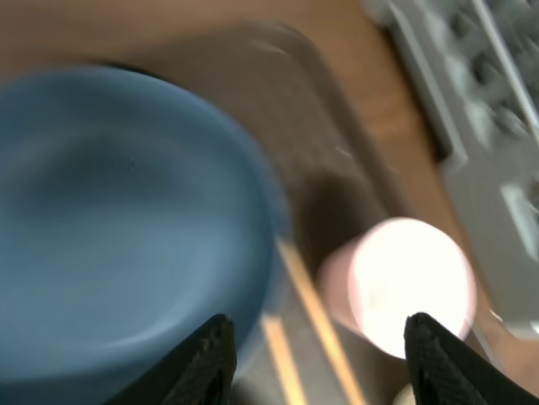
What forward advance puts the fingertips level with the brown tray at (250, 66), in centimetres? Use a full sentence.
The brown tray at (250, 66) lies ahead of the gripper tips, along the gripper axis, by 24.0 cm.
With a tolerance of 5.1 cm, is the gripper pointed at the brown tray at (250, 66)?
no
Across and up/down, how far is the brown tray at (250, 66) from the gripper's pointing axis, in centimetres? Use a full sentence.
The in-plane displacement from the gripper axis to the brown tray at (250, 66) amounts to 5.3 cm to the left and 4.2 cm up.
